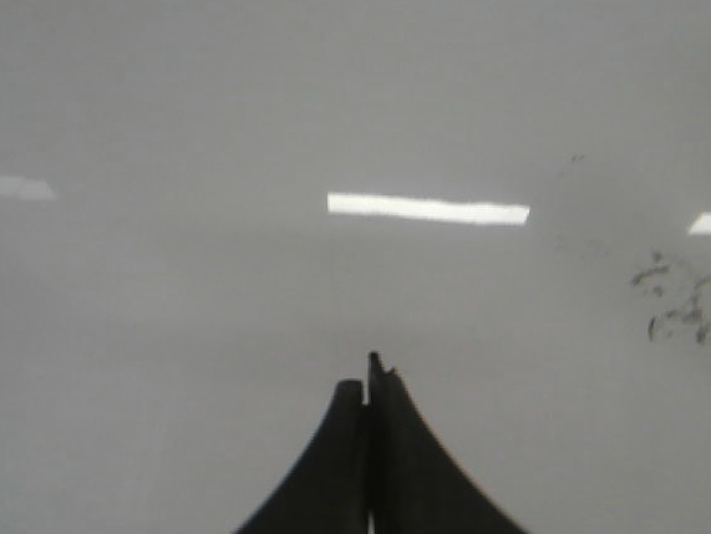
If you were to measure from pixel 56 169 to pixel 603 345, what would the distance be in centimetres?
36.9

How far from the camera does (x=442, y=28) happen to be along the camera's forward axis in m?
0.39

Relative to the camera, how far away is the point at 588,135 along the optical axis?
39.4 cm

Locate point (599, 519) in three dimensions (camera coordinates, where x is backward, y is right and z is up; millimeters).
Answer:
(-400, 157, -163)

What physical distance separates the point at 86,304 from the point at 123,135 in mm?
111

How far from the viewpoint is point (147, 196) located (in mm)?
396

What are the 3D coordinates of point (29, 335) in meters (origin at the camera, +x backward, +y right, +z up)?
(-0.402, -0.210, -0.044)

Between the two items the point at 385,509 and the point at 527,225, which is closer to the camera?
the point at 385,509

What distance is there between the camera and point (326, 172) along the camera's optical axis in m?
0.40

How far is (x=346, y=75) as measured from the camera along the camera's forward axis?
39.3 centimetres

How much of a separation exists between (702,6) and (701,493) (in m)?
0.31

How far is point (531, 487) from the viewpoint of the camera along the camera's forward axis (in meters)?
0.40

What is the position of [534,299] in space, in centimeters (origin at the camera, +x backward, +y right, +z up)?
(-39.6, 11.6, -2.1)

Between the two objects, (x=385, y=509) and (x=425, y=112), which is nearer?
(x=385, y=509)

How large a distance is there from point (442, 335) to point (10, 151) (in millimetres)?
301

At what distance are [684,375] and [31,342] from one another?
0.42 meters

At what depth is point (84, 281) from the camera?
1.309ft

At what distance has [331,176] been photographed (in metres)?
0.40

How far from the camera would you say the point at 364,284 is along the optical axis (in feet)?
1.30

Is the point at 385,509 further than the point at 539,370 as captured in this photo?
No
